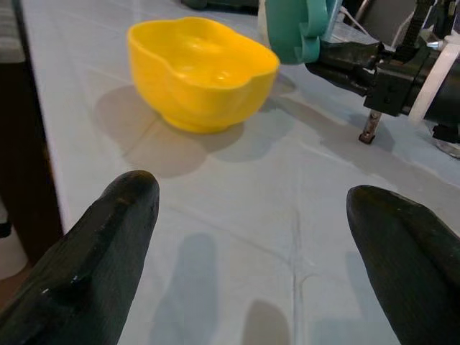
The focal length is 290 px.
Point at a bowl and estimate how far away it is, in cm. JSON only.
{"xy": [202, 71], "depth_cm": 26.5}
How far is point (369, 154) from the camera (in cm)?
25.2
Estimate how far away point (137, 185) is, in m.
0.086
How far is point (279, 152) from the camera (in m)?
0.229
